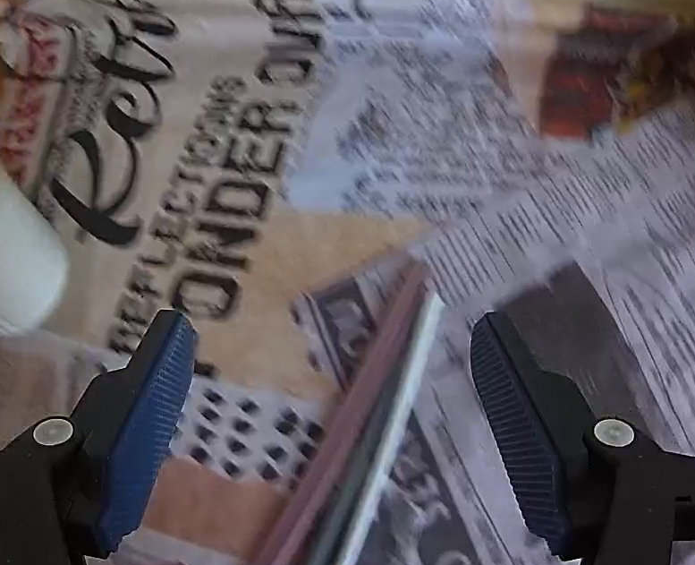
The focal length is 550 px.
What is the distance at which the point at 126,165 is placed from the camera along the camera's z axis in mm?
353

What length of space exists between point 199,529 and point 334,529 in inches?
2.60

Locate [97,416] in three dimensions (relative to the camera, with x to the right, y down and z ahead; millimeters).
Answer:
(-40, 23, 83)

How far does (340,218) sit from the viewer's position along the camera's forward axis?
316 millimetres

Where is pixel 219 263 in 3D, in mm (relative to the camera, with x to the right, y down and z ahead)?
(-73, -10, 312)

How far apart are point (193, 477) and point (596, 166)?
288 mm

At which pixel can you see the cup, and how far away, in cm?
(4, 259), 25.9 cm

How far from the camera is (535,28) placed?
342mm

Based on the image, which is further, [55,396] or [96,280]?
[96,280]

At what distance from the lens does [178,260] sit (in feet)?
1.039

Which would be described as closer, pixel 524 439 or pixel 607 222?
pixel 524 439

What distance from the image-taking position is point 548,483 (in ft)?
0.255

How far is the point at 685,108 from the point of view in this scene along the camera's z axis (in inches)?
12.64

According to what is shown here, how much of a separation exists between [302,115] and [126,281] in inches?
6.19

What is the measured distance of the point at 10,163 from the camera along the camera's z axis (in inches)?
14.59

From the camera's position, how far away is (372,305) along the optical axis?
29.1 centimetres

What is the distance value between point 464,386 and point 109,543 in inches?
8.53

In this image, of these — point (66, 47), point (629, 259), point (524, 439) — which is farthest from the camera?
point (66, 47)
